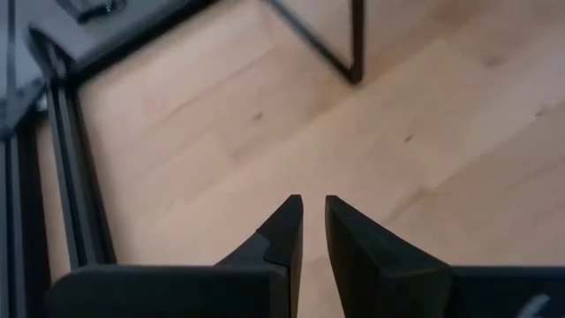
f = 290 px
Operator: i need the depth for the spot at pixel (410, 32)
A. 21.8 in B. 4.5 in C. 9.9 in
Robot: C. 9.9 in
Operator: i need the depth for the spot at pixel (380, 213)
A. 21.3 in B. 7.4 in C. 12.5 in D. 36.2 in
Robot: B. 7.4 in
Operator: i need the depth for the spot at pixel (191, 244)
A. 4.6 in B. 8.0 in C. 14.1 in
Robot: B. 8.0 in
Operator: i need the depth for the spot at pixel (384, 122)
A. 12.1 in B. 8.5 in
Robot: B. 8.5 in
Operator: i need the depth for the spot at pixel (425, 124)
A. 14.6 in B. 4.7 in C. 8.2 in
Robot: C. 8.2 in
